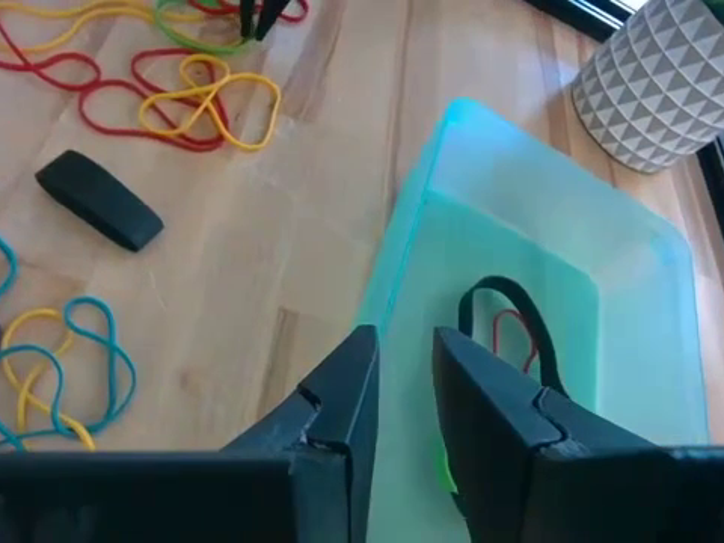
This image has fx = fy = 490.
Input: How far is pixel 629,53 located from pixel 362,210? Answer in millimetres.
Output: Roughly 279 millimetres in a straight line.
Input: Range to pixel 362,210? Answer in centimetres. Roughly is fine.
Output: Estimated at 30 centimetres.
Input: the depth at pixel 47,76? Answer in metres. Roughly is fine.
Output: 0.26 metres, roughly.
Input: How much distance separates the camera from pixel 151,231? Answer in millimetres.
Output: It's about 233 millimetres away.
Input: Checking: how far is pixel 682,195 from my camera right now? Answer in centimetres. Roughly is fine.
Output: About 47 centimetres.
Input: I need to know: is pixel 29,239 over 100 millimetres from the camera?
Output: yes
